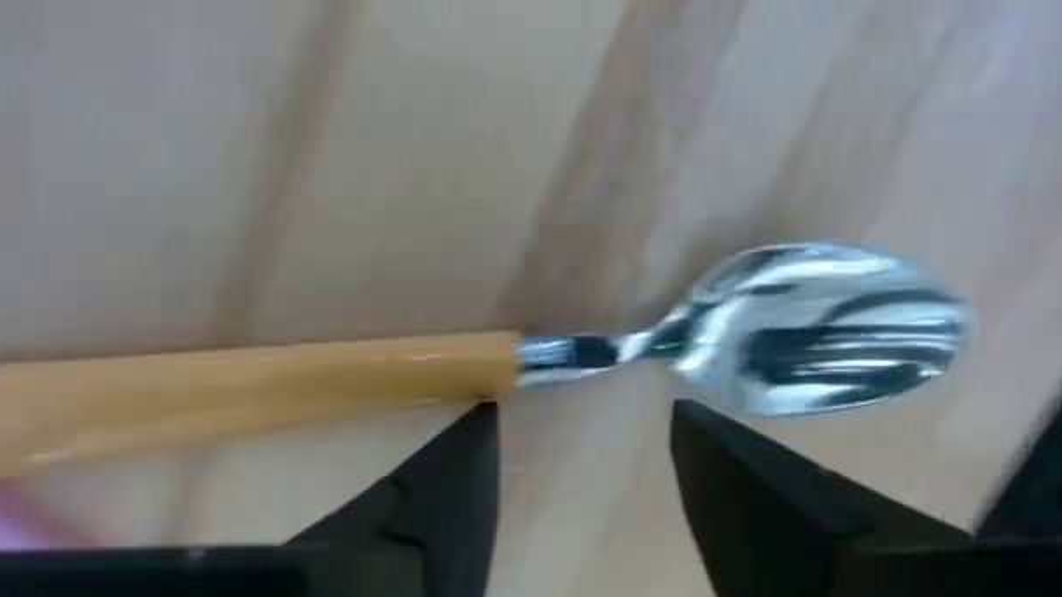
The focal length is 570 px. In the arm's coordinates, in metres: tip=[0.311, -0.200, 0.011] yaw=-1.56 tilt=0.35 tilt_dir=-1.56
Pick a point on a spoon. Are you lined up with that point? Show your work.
Spoon: pixel (814, 326)
Spot straight below the gripper: (568, 404)
Error right in the picture: about 0.045 m
Error up in the picture: about 0.017 m
Picture right, in the arm's axes = (cos(yaw), sin(yaw)) = (cos(-1.56), sin(-1.56)) = (0.011, -1.000)
Picture up, in the arm's axes = (-sin(yaw), cos(yaw)) = (1.000, 0.011)
Move = error right * picture right + error up * picture up = 0.045 * (0.011, -1.000) + 0.017 * (1.000, 0.011) = (0.017, -0.045) m
New position = tip + move = (0.311, -0.200) + (0.017, -0.045) = (0.328, -0.245) m
Distance to move = sqrt(0.017^2 + (-0.045)^2) = 0.048 m
Lined up (within 0.02 m)? 0.048 >= 0.02, so no
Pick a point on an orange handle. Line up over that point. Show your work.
Orange handle: pixel (88, 408)
Spot straight below the gripper: (568, 404)
Error right in the picture: about -0.078 m
Error up in the picture: about 0.016 m
Picture right, in the arm's axes = (cos(yaw), sin(yaw)) = (cos(-1.56), sin(-1.56)) = (0.011, -1.000)
Picture up, in the arm's axes = (-sin(yaw), cos(yaw)) = (1.000, 0.011)
Move = error right * picture right + error up * picture up = -0.078 * (0.011, -1.000) + 0.016 * (1.000, 0.011) = (0.015, 0.078) m
New position = tip + move = (0.311, -0.200) + (0.015, 0.078) = (0.326, -0.122) m
Distance to move = sqrt(0.015^2 + 0.078^2) = 0.079 m
Already lined up (within 0.02 m)? 0.079 >= 0.02, so no
